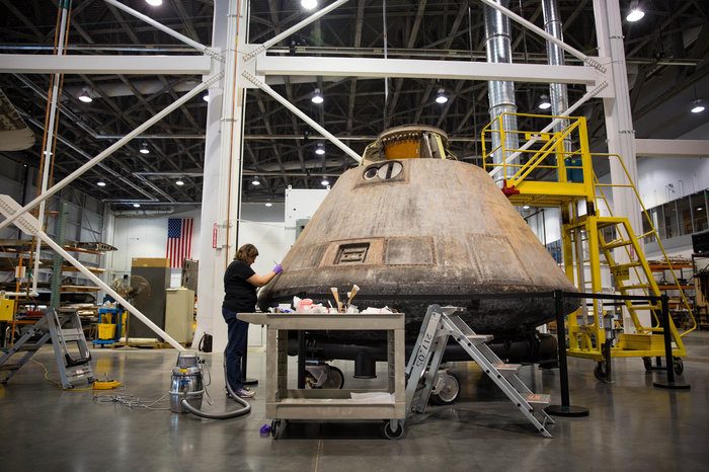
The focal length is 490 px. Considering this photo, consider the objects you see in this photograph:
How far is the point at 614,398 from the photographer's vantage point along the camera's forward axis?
16.3 ft

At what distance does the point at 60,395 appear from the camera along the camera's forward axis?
504 cm

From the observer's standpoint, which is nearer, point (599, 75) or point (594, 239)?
point (594, 239)

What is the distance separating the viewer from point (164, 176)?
24859 millimetres

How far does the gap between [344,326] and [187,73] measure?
7.69 meters

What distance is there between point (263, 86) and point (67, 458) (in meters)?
7.34

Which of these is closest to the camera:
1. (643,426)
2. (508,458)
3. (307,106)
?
(508,458)

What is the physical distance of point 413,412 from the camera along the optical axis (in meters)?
4.11

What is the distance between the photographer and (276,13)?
1273 cm

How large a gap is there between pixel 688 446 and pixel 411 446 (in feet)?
5.98

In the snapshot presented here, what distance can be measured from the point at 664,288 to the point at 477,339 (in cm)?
1787

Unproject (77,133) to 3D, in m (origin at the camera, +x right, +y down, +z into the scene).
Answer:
(-10.77, -4.00, 18.94)

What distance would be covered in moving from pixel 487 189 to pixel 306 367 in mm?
2866

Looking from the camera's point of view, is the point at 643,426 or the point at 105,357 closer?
the point at 643,426

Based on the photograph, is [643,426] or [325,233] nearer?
[643,426]

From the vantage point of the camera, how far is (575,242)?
25.0 ft

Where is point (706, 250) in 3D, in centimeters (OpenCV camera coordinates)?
(1265, 53, 1750)

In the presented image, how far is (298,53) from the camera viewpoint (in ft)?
46.2

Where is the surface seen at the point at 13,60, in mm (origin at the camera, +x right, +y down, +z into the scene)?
(-6385, -3292, 9125)

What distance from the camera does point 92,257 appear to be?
28297 mm

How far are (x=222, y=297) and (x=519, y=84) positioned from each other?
1215 cm

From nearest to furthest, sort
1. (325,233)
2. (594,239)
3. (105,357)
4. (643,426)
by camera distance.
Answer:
1. (643,426)
2. (325,233)
3. (594,239)
4. (105,357)

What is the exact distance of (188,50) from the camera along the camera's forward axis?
43.7 feet
